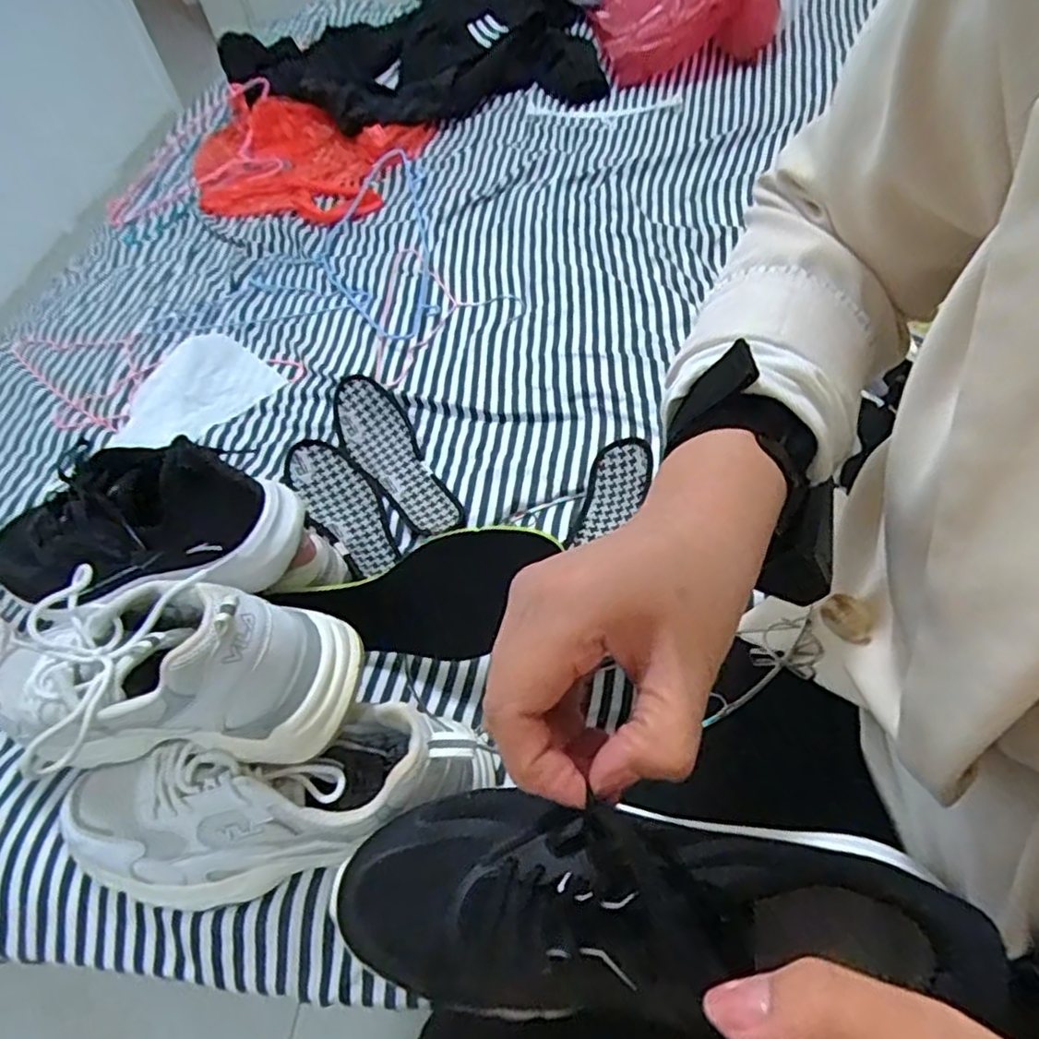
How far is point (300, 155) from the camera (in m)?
1.029
